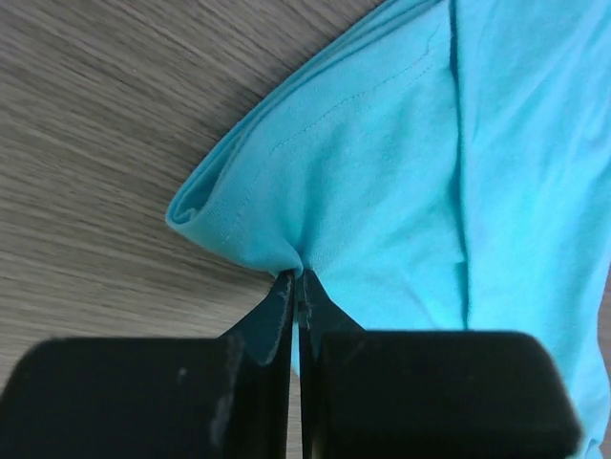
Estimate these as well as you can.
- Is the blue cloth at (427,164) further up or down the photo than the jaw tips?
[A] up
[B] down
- A
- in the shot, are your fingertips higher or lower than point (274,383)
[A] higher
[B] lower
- A
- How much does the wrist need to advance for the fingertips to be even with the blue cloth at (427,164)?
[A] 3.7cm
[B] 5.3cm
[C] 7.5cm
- A
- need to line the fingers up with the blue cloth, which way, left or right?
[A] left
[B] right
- B
